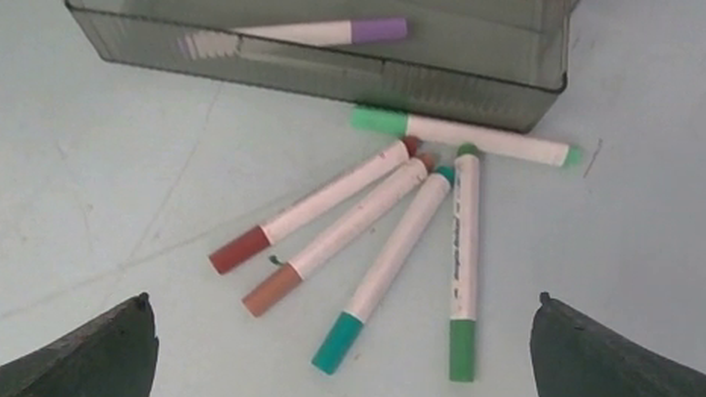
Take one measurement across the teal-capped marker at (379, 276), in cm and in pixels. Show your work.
Real size ≈ 12.2 cm
Edges: (321, 370), (447, 168)
Size in the image = √((447 − 321)² + (370 − 168)²) = 238 px
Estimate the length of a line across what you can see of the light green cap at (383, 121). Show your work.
Real size ≈ 3.0 cm
Edges: (352, 115), (407, 126)
Size in the image = √((407 − 352)² + (126 − 115)²) = 56 px
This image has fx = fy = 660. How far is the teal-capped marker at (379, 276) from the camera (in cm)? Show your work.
Depth = focal length × real size / size in the image = 660 × 12.2 / 238 = 33.8 cm
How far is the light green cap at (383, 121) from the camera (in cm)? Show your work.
Depth = focal length × real size / size in the image = 660 × 3.0 / 56 = 35.4 cm
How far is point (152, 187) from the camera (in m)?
0.344
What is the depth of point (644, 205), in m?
0.349
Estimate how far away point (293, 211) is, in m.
0.332
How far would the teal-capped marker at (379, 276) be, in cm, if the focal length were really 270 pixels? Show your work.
Depth = focal length × real size / size in the image = 270 × 12.2 / 238 = 13.8 cm
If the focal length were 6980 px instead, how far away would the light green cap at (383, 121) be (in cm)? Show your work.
Depth = focal length × real size / size in the image = 6980 × 3.0 / 56 = 373.9 cm
